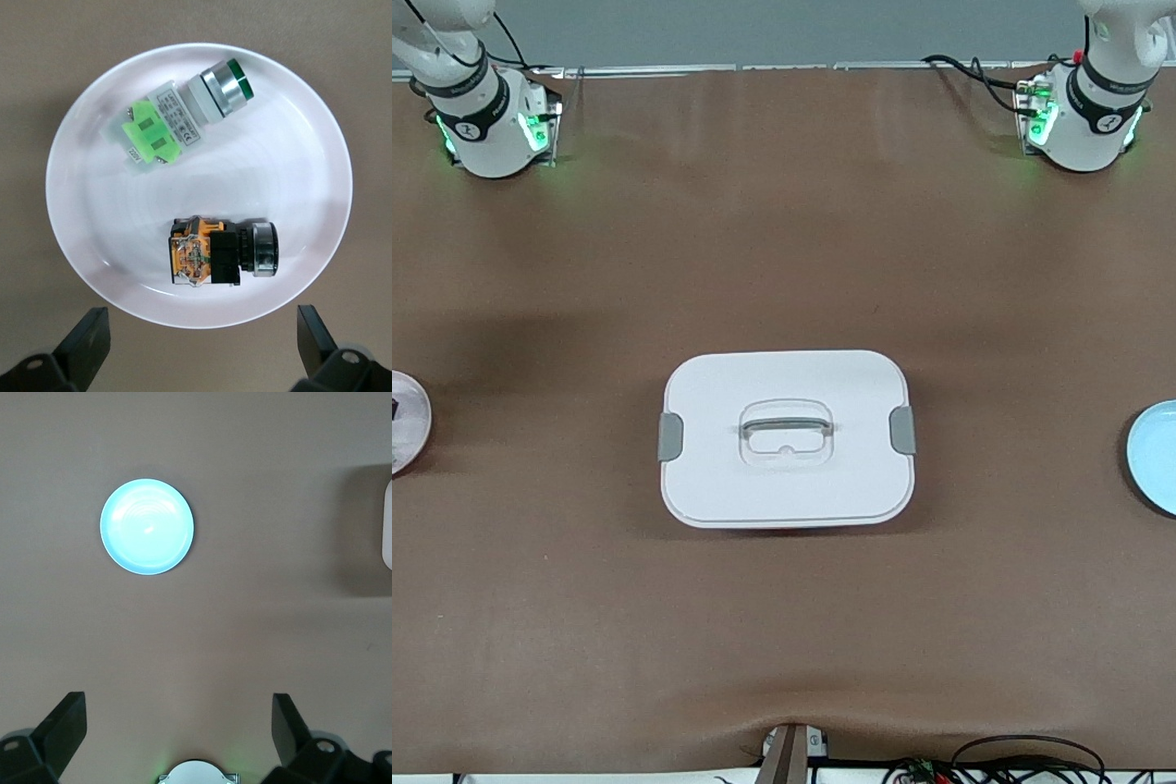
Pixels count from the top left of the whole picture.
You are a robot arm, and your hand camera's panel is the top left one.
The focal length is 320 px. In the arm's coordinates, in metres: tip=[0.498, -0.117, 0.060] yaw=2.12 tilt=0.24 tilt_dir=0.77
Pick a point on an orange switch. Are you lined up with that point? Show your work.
Orange switch: pixel (215, 251)
Where the gripper would land: (202, 272)
Gap right in the image: about 0.007 m
Gap up in the image: about 0.014 m
Image right, in the arm's axes = (cos(yaw), sin(yaw)) = (cos(2.12), sin(2.12)) = (-0.522, 0.853)
Image up, in the arm's axes = (-sin(yaw), cos(yaw)) = (-0.853, -0.522)
Move = gap right * image right + gap up * image up = 0.007 * (-0.522, 0.853) + 0.014 * (-0.853, -0.522) = (-0.016, -0.001) m
Target = tip + move = (0.498, -0.117) + (-0.016, -0.001) = (0.482, -0.118) m
Distance to move = sqrt((-0.016)^2 + (-0.001)^2) = 0.016 m
Lined up (within 0.02 m)? 0.016 < 0.02, so yes
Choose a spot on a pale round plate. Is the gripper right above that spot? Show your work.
Pale round plate: pixel (321, 144)
Where the gripper would land: (202, 272)
Gap right in the image: about 0.075 m
Gap up in the image: about 0.073 m
Image right, in the arm's axes = (cos(yaw), sin(yaw)) = (cos(2.12), sin(2.12)) = (-0.522, 0.853)
Image up, in the arm's axes = (-sin(yaw), cos(yaw)) = (-0.853, -0.522)
Move = gap right * image right + gap up * image up = 0.075 * (-0.522, 0.853) + 0.073 * (-0.853, -0.522) = (-0.101, 0.026) m
Target = tip + move = (0.498, -0.117) + (-0.101, 0.026) = (0.397, -0.091) m
Distance to move = sqrt((-0.101)^2 + 0.026^2) = 0.104 m
Lined up (within 0.02 m)? 0.104 >= 0.02, so no
